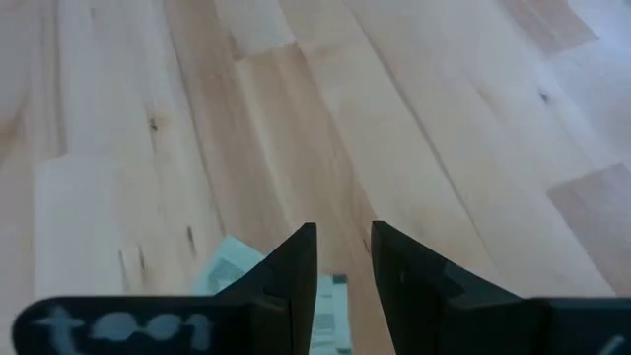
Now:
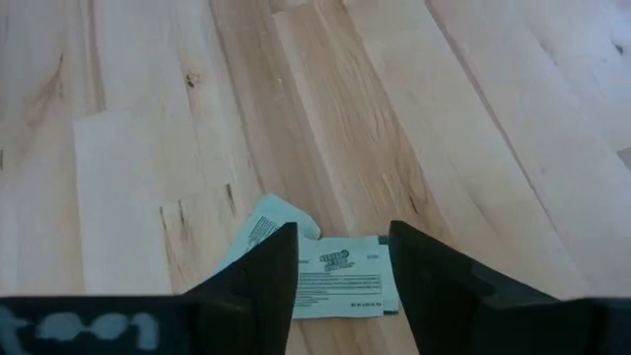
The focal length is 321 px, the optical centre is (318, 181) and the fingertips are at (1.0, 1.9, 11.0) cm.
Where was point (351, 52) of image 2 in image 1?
[309, 100]
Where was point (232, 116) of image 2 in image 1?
[194, 160]
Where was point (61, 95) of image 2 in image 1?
[23, 137]
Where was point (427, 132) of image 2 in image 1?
[377, 173]
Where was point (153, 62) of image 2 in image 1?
[118, 106]
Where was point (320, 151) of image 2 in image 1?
[278, 193]
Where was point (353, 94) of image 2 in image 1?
[310, 138]
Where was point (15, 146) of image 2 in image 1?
out of view
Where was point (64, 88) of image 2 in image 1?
[26, 130]
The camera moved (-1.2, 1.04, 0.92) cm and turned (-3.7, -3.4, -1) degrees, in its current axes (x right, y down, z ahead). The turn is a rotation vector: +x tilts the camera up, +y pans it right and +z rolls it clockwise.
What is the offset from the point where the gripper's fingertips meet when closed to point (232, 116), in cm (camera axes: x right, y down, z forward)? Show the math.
In image 1: (194, 160)
Lens distortion: small
Without the rotation = (194, 160) rotated by (3.7, 3.4, 1) degrees = (215, 138)
Disparity in y = 138 - 116 = 22 px
Pixels from centre = 138 - 181 = -43 px
Depth = (focal length × move down - pixels from centre × move ahead) / disparity = (321 × 1.04 - (-43) × 0.92) / 22 = (333.84 - (-39.56)) / 22 = 373.4 / 22 = 17.0 cm
Right of the camera = (x - centre x) × depth / focal length = (232 - 318) × 17.0 / 321 = -4.6 cm
Down from the camera = (y - centre y) × depth / focal length = (116 - 181) × 17.0 / 321 = -3.4 cm
From the fingertips = (right, down, depth) - fingertips = (-4.6, -3.4, 17.0) - (1.0, 1.9, 11.0) = (-5.6, -5.3, 6.0) cm
Is that point where the fingertips would close? no
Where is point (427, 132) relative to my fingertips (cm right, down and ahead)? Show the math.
In image 1: (377, 173)
Lens distortion: small
Without the rotation = (377, 173) rotated by (3.7, 3.4, 1) degrees = (398, 153)
Disparity in x = 398 - 427 = -29 px
Pixels from centre = 398 - 318 = 80 px
Depth = (focal length × move right - pixels from centre × move ahead) / disparity = (321 × (-1.2) - 80 × 0.92) / (-29) = (-385.2 - 73.6) / (-29) = -458.8 / (-29) = 15.8 cm
Right of the camera = (x - centre x) × depth / focal length = (427 - 318) × 15.8 / 321 = 5.4 cm
Down from the camera = (y - centre y) × depth / focal length = (132 - 181) × 15.8 / 321 = -2.4 cm
From the fingertips = (right, down, depth) - fingertips = (5.4, -2.4, 15.8) - (1.0, 1.9, 11.0) = (4.4, -4.3, 4.8) cm
Is that point where the fingertips would close? no
